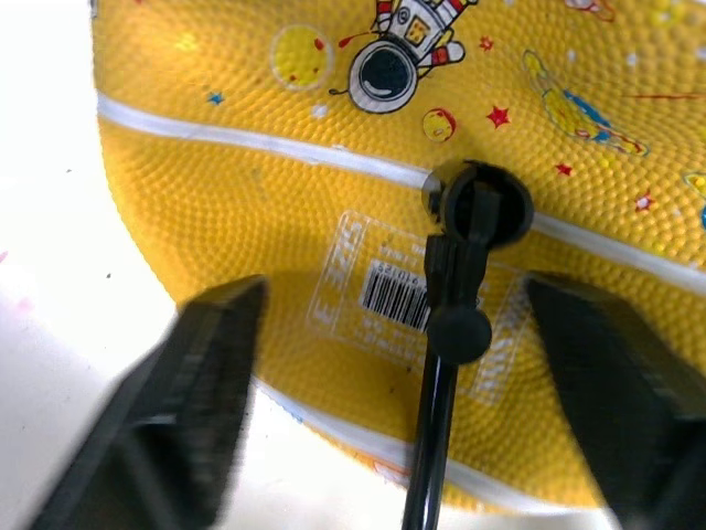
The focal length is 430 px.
**Is the spot at pixel (405,144) in front of the spot at pixel (204,310), as seen from the camera? Answer in JSON.**
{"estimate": false}

**If I drew a straight line from the spot at pixel (405,144) to the thin black hose at (439,441), how long would it be in m? Answer in JSON.**
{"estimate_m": 0.069}

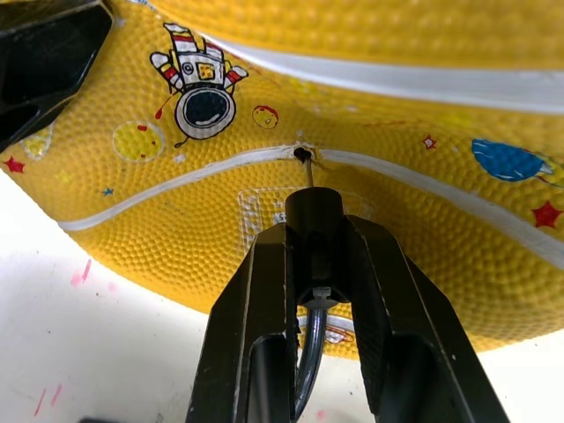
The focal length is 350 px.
**Is the spot at pixel (136,241) in front of the spot at pixel (116,125), as seen from the camera? Answer in JSON.**
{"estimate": false}

**If I drew a straight line from the spot at pixel (62,194) to the spot at pixel (179,157), how long would it be in m? Answer in JSON.**
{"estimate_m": 0.036}

